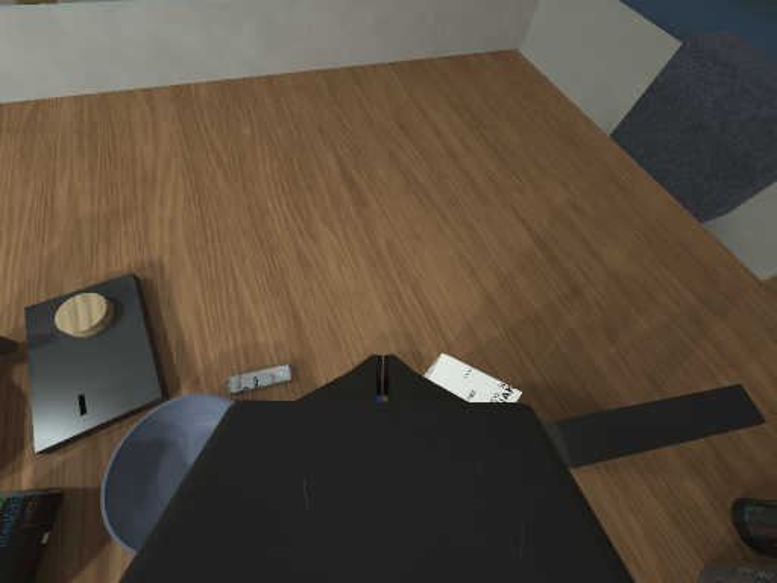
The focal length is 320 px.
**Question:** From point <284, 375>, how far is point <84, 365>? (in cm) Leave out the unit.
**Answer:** 23

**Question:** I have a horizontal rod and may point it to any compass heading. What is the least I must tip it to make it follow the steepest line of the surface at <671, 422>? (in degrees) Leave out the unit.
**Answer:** 0

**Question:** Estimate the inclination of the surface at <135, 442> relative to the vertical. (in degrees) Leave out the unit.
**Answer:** 34

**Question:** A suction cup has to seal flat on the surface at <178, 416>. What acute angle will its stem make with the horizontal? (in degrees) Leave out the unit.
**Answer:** 42

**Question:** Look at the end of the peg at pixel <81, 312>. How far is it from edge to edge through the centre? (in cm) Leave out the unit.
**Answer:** 5

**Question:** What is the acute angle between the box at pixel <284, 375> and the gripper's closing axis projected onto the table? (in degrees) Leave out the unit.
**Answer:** 16

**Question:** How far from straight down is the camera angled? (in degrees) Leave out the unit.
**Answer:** 29

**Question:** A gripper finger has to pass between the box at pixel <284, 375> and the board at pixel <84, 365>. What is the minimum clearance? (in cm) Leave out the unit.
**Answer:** 7

